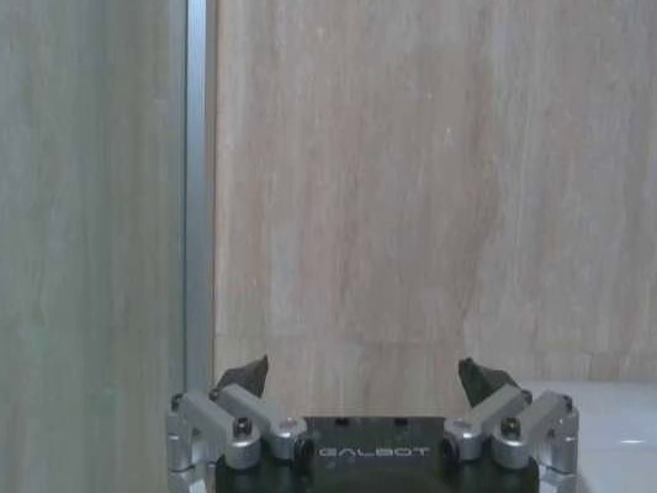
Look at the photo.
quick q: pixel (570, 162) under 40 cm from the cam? No
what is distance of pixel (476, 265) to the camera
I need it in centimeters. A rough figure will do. 58 cm
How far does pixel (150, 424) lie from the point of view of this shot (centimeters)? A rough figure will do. 57 cm
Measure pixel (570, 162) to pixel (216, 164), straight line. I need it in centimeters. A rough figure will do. 51 cm
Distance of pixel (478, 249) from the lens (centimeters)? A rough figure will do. 58 cm
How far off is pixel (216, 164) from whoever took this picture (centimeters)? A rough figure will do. 55 cm
